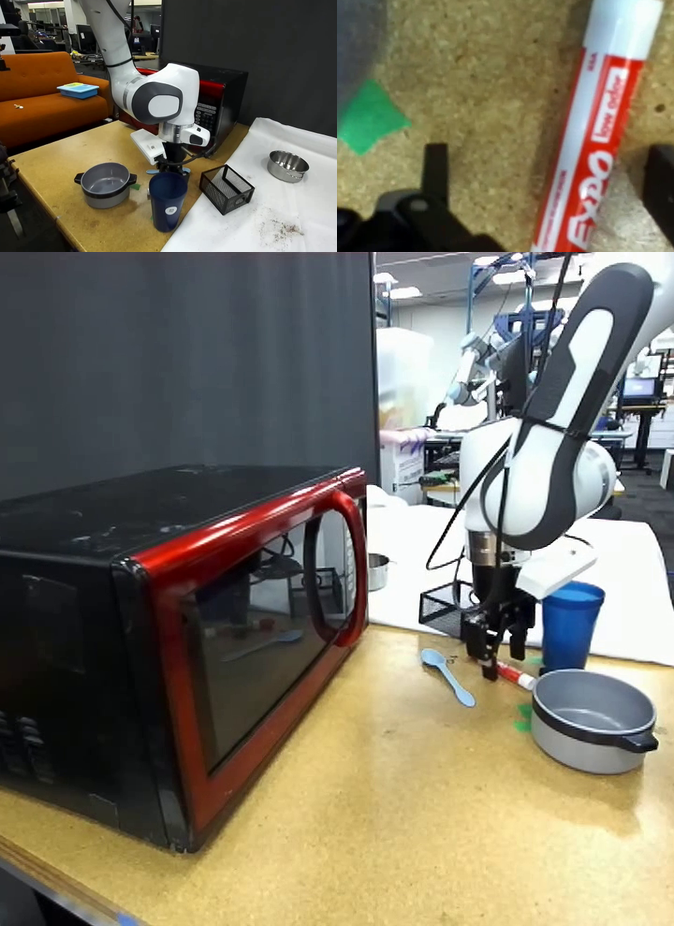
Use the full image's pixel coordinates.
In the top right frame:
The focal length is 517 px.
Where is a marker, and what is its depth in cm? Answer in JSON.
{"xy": [594, 135], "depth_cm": 14.5}
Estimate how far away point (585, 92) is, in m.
0.144
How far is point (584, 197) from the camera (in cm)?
15.1
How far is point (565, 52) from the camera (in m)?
0.158
